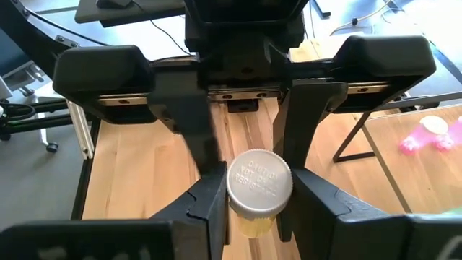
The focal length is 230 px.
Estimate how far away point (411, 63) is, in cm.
10.9
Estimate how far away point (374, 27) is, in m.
2.066
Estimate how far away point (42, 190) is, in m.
1.358
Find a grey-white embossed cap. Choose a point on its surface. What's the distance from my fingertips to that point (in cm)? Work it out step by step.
Where the fingertips would meet: pixel (258, 170), depth: about 10.9 cm
Grey-white embossed cap: pixel (258, 189), depth: about 8.7 cm
Ahead = object depth - fingertip depth = 8.7 - 10.9 = -2.2 cm
Right of the fingertips: about -0.2 cm
Down from the fingertips: about 0.3 cm
Distance = sqrt(ahead^2 + right^2 + down^2) = sqrt((-2.2)^2 + (-0.2)^2 + 0.3^2) = 2.2 cm
